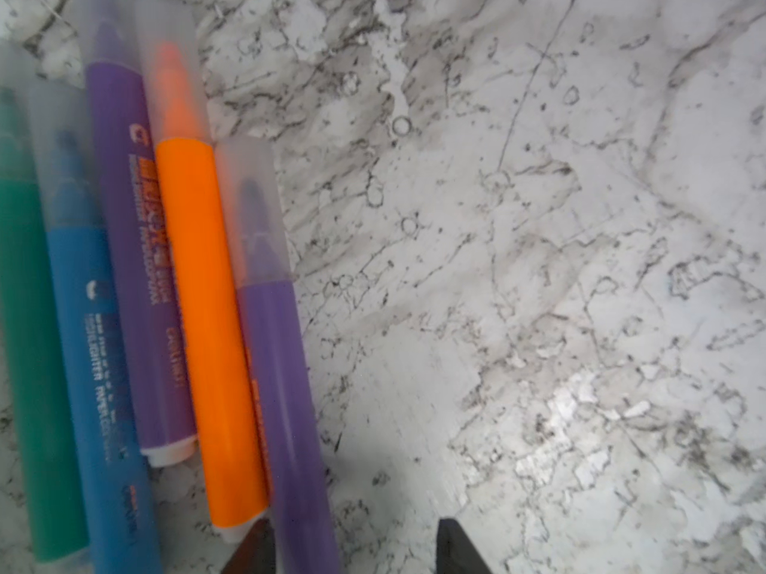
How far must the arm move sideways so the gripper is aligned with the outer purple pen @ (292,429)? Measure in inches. Close to 0.6 inches to the left.
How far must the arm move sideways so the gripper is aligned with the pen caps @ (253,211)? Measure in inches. Close to 1.1 inches to the left.
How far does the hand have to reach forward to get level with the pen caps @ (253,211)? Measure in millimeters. Around 50 millimeters to go.
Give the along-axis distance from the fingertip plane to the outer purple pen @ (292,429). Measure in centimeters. 1.7 centimeters in the pointing direction.
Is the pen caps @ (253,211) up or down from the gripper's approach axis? Go up.
